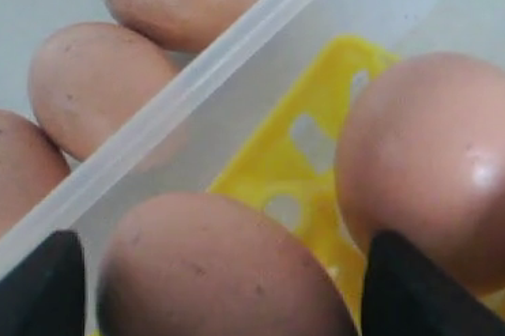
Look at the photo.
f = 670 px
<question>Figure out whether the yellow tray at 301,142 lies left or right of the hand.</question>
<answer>right</answer>
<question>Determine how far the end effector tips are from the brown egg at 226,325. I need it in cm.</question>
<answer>2.3</answer>
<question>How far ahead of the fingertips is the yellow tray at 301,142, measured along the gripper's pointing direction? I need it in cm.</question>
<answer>5.7</answer>
